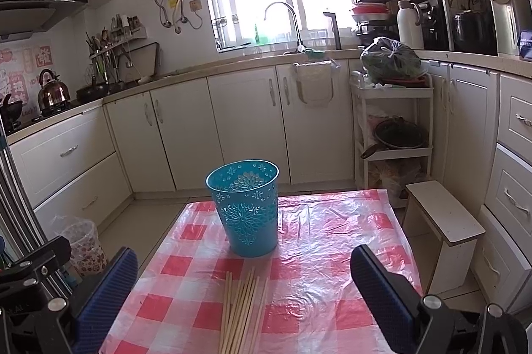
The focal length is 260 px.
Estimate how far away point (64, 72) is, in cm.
161.3
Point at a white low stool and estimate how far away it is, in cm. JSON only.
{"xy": [446, 219], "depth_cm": 65.5}
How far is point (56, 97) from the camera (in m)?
1.298
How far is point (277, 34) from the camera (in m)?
1.647
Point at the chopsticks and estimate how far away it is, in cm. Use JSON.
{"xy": [241, 320], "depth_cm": 35.5}
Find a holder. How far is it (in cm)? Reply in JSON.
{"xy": [246, 207], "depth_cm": 43.2}
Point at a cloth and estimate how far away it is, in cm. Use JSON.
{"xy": [328, 316], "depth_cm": 33.2}
